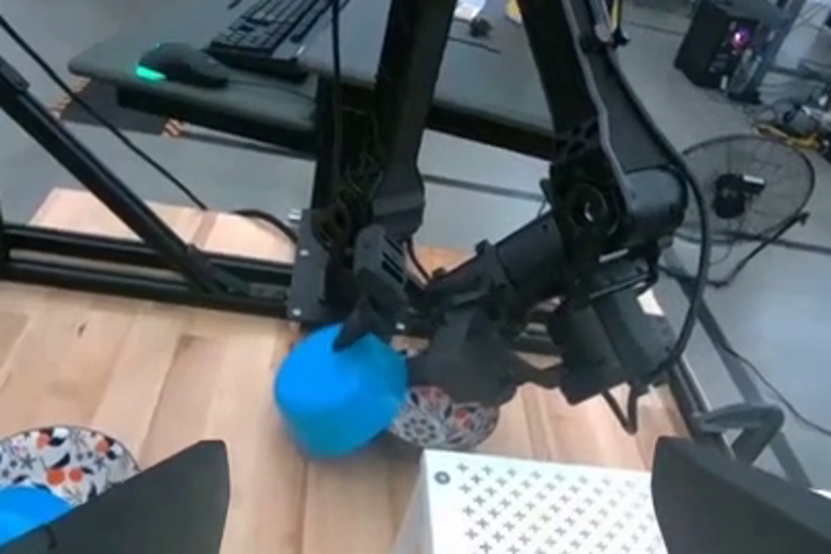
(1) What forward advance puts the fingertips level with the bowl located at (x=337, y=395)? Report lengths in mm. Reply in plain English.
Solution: Estimated 389 mm.
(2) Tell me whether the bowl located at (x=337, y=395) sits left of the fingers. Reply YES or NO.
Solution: YES
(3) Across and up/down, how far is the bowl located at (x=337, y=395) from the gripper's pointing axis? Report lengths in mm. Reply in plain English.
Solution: You'd move 46 mm left and 164 mm down.
